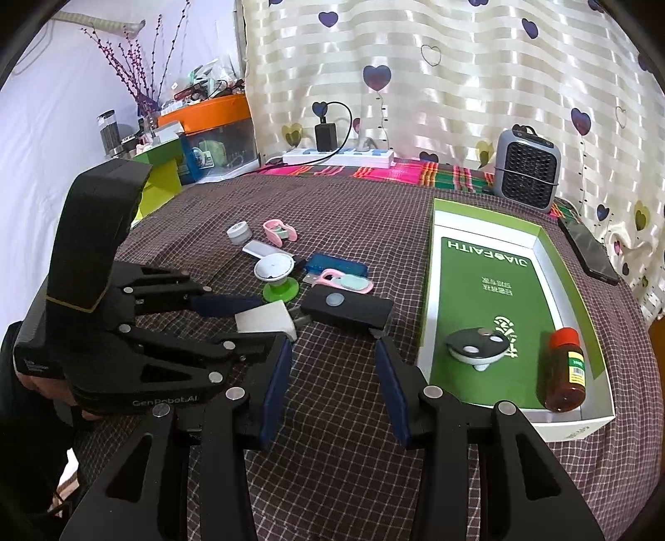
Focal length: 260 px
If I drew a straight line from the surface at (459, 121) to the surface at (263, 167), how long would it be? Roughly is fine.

48 cm

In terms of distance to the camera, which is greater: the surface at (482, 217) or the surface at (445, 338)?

the surface at (482, 217)

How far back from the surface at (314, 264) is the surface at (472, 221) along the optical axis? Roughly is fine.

3 cm

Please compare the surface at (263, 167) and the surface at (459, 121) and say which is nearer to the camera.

the surface at (459, 121)

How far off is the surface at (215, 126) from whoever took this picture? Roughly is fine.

51 cm

